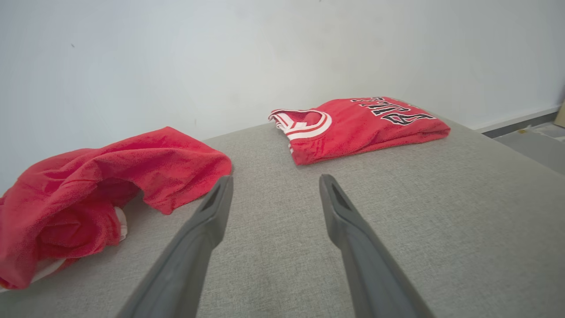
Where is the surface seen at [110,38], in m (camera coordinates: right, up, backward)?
(-0.393, 0.308, -0.474)

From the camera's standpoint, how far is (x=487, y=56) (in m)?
0.616

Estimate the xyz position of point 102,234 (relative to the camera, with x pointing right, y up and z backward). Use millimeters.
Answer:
(-179, -59, -208)

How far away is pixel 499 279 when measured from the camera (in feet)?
0.475

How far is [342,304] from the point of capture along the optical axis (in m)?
0.153

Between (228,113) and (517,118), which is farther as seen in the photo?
(517,118)

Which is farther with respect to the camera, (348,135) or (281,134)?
(281,134)

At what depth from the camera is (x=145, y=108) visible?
1.820 feet

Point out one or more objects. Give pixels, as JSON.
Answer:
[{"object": "garment", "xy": [102, 185]}]

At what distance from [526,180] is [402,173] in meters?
0.117

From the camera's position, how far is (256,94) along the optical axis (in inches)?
22.95

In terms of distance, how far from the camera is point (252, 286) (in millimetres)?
174

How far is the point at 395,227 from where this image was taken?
19.5 centimetres

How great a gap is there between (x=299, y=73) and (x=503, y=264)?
551 mm

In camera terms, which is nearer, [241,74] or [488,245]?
[488,245]

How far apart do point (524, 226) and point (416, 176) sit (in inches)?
3.84

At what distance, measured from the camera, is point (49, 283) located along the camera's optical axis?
0.208 m

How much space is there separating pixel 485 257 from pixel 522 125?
92.6cm
